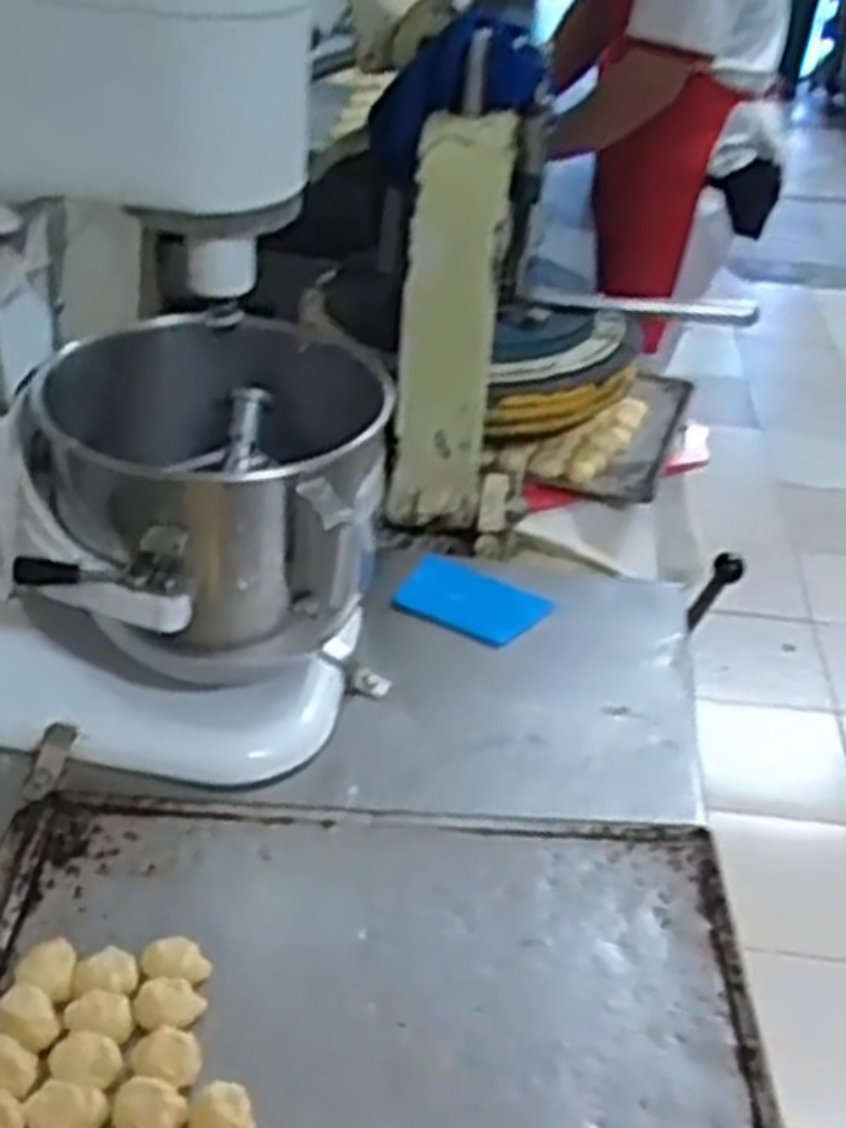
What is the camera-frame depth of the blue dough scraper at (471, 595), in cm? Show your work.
Edges: (405, 577), (534, 628)
Real span parallel to the image plane ≈ 12.3 cm
Span in the image = sqrt((534 - 405)^2 + (628 - 577)^2) = 139 px
Focal length ≈ 1250 px
Distance from the camera = focal length * real span / span in the image = 1250 * 12.3 / 139 = 110.6 cm
